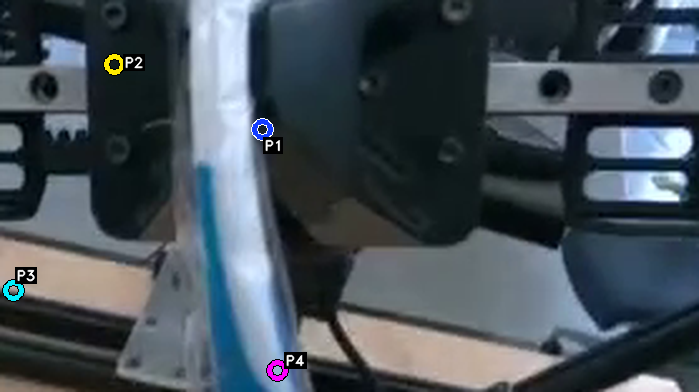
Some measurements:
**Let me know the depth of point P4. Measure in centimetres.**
9.3 cm.

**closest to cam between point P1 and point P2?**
Point P1.

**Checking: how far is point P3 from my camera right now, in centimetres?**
58.1 cm.

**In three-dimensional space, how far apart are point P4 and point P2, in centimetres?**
8.8 cm.

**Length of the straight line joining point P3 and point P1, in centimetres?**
53.4 cm.

